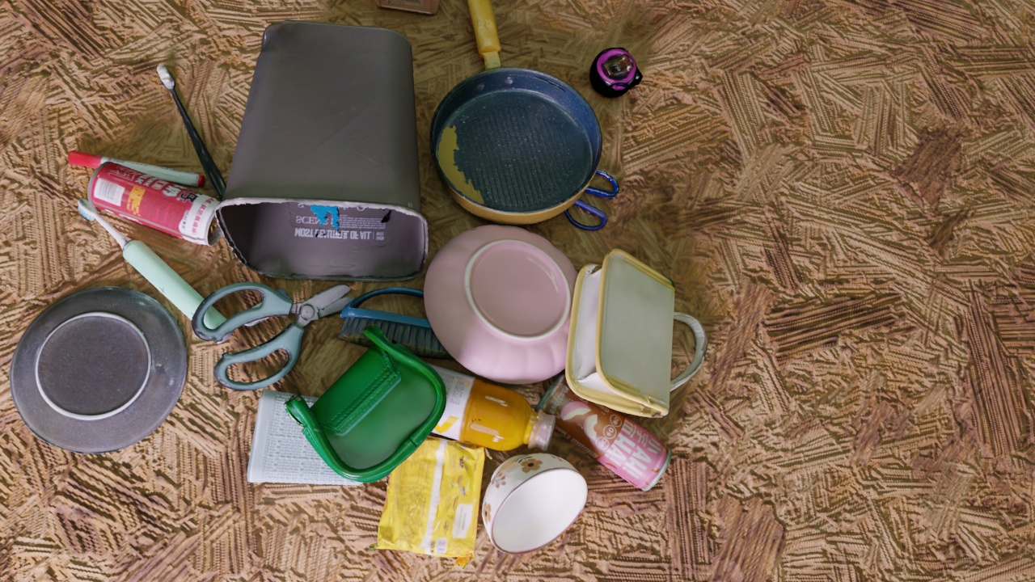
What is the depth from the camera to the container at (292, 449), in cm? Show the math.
Opposite edges: (248, 482), (359, 482)
True size parallel to the image plane ~ 11.3 cm
Size in pixels = 359 - 248 = 111 px
Focal length ~ 740 px
Depth = focal length * true size / size in pixels = 740 * 11.3 / 111 = 75.3 cm
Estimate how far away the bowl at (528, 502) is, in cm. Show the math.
Opposite edges: (482, 501), (586, 501)
True size parallel to the image plane ~ 10.8 cm
Size in pixels = 586 - 482 = 104 px
Depth = focal length * true size / size in pixels = 740 * 10.8 / 104 = 76.8 cm
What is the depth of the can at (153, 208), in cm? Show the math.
Opposite edges: (88, 184), (220, 231)
True size parallel to the image plane ~ 15.2 cm
Size in pixels = sqrt((220 - 88)**2 + (231 - 184)**2) = 140 px
Depth = focal length * true size / size in pixels = 740 * 15.2 / 140 = 80.3 cm
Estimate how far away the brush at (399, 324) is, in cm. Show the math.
Opposite edges: (339, 335), (449, 356)
True size parallel to the image plane ~ 12.3 cm
Size in pixels = sqrt((449 - 339)**2 + (356 - 335)**2) = 112 px
Depth = focal length * true size / size in pixels = 740 * 12.3 / 112 = 81.3 cm
